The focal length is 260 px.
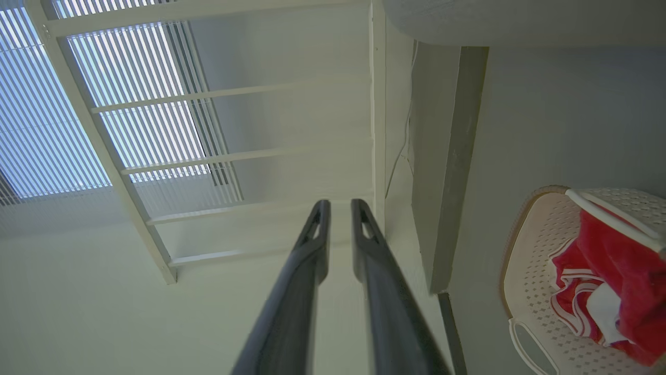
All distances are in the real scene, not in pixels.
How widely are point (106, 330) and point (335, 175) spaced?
1.078m

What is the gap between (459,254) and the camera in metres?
0.863

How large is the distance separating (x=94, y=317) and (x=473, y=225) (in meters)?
1.431

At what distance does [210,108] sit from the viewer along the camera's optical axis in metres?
0.816

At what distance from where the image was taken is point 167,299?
38.64 inches

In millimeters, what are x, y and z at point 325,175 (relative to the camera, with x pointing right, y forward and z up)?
(-31, 1081, 49)

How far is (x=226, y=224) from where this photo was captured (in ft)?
3.536

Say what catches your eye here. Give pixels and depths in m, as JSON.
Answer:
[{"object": "basket", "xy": [536, 250], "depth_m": 0.418}]

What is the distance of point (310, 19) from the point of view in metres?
0.850

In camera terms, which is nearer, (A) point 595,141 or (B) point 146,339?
(A) point 595,141

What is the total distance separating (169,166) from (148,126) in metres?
0.142

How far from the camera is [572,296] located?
401 mm

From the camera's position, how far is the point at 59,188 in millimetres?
1074

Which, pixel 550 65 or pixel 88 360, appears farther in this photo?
pixel 88 360

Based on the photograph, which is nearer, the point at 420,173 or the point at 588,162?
the point at 588,162

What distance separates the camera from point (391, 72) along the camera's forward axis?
90.3 cm

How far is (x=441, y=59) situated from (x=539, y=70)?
262mm

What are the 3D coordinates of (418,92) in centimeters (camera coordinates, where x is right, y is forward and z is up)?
(28.5, 84.7, 31.6)
